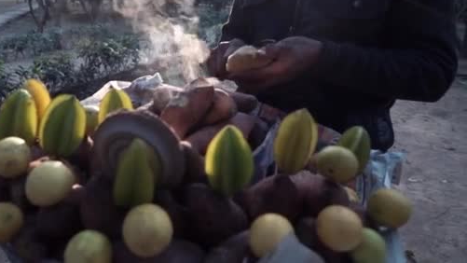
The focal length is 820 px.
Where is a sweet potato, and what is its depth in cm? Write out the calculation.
Position in the image: (213, 130)
Opposite edges: (190, 143), (255, 117)
Size in pixels = sqrt((255 - 190)^2 + (143 - 117)^2) = 70 px
Physical size: about 13.7 cm
Depth = focal length * physical size / size in pixels = 820 * 13.7 / 70 = 160.5 cm
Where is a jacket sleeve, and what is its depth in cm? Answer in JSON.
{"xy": [237, 7], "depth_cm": 192.7}
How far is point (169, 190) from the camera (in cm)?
153.9
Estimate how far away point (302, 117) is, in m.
1.566
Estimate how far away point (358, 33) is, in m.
1.774
